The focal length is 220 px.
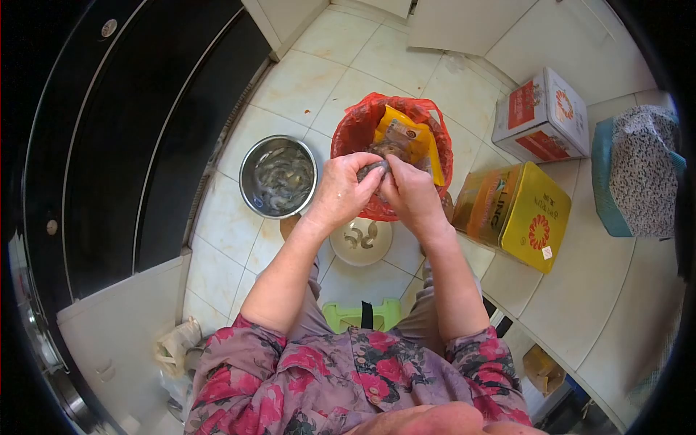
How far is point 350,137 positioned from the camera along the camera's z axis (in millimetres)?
506

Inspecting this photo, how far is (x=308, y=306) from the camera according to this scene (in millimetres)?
406

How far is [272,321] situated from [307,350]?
0.067 meters

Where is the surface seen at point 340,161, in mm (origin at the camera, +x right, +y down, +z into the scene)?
(-13, -79, 265)

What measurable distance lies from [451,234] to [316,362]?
0.841 ft

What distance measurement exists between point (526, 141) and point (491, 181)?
259 millimetres

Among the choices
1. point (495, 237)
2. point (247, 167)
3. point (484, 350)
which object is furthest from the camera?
point (247, 167)

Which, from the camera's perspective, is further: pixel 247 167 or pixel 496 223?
pixel 247 167

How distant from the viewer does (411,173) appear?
27.7 centimetres

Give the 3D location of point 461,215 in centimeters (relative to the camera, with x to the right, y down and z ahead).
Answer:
(38.5, -3.9, 71.5)

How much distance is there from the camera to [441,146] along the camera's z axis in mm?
468

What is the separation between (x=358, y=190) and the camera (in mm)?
277

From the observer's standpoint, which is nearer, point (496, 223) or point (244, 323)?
point (244, 323)

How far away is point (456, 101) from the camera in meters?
0.743

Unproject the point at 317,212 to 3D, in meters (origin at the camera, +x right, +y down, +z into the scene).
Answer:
(-0.041, -0.016, 0.272)

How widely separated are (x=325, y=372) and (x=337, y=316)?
1.670ft

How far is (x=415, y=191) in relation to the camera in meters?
0.270

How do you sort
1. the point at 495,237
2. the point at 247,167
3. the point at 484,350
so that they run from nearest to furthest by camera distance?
1. the point at 484,350
2. the point at 495,237
3. the point at 247,167

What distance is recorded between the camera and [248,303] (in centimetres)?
29.5

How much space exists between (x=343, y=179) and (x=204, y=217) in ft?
2.733

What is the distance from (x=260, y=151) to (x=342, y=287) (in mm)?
589

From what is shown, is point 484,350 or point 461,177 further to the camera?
point 461,177

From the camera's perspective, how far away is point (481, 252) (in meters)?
0.800
